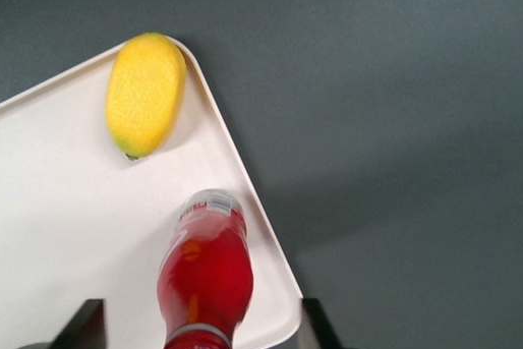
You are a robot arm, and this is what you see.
### how far is the tray at <24, 217> in front of gripper along the direction its pointing
Tell me briefly.
Something like 152 mm.

### How deep is the bottle at <205, 283> relative to the fingertips, in the gripper's pointing direction? Tell me briefly.
11 mm more.

### What planar move lines the claw up with the tray at <24, 217>, no forward motion? Answer in a sentence.
146 mm to the left and 2 mm up should do it.

### With depth held fixed, what translation aligns the gripper with the bottle at <205, 283>? Answer in a sentence.
Jog 2 mm to the right and 7 mm up.

